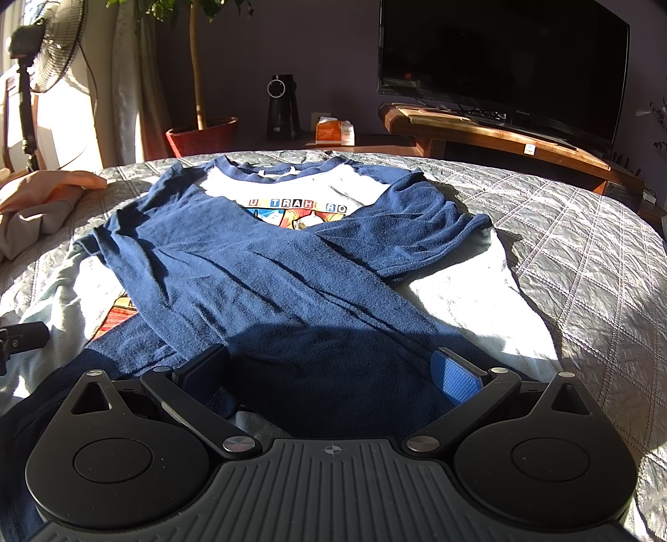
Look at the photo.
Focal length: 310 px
What depth does the camera see point <240, 154> at?
[a] 9.7 in
[b] 55.3 in
[c] 31.0 in
[d] 17.3 in
=> [d] 17.3 in
What depth does the camera see point <90, 366> at?
[a] 5.2 in
[b] 10.9 in
=> [a] 5.2 in
What depth does the camera see point <307, 421> at?
[a] 2.6 in
[b] 4.8 in
[c] 1.4 in
[d] 0.7 in
=> [b] 4.8 in
What depth does the camera see point <223, 92> at?
[a] 27.9 in
[b] 40.9 in
=> [b] 40.9 in
What depth does the camera see point <563, 146> at?
[a] 44.0 in
[b] 31.2 in
[c] 62.2 in
[d] 87.9 in
=> [b] 31.2 in
What depth does the camera see point <539, 254> at?
[a] 18.0 in
[b] 9.5 in
=> [b] 9.5 in
